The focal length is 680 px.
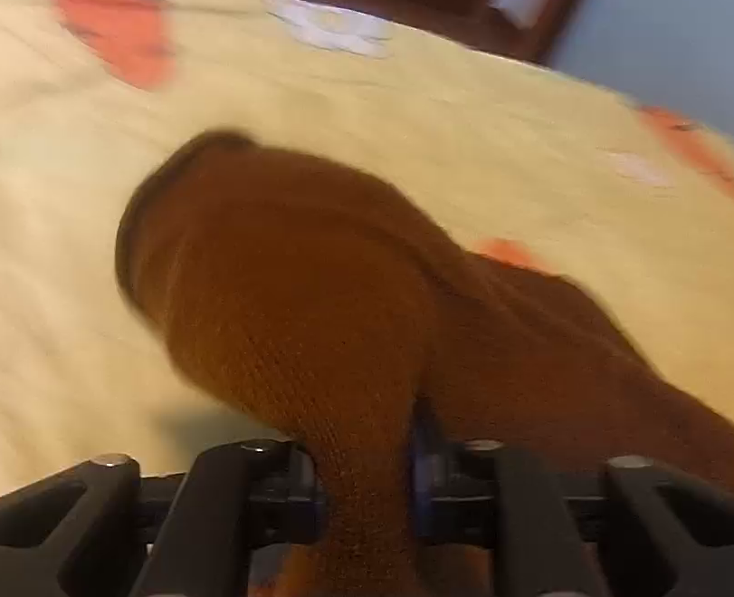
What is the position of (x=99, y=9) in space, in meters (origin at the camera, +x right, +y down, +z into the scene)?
(-0.206, -0.217, 0.454)

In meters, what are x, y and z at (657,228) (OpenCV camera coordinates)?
(0.240, -0.055, 0.522)

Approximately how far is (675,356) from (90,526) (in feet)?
1.339

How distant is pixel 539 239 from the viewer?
1.462ft

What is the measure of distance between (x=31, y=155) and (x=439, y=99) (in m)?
0.336

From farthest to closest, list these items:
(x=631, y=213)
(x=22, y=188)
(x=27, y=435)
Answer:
(x=631, y=213), (x=22, y=188), (x=27, y=435)

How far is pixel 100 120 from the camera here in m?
0.364

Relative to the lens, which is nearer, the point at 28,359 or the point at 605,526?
the point at 605,526

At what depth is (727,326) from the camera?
45.9cm

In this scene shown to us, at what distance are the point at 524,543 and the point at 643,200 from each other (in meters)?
0.537

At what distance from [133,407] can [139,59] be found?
0.902 feet

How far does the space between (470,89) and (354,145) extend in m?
0.189

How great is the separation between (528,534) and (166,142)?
346 millimetres

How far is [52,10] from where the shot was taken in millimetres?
430

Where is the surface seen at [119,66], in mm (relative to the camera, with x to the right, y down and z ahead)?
(-165, -151, 410)

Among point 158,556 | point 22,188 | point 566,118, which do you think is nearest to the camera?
point 158,556

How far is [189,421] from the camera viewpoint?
0.254 m

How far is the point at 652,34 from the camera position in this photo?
1228 mm

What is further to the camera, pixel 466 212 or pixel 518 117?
pixel 518 117

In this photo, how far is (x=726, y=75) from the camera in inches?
41.59

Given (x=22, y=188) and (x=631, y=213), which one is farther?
(x=631, y=213)

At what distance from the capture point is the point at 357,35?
574 millimetres

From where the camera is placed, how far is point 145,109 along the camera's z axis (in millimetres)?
389
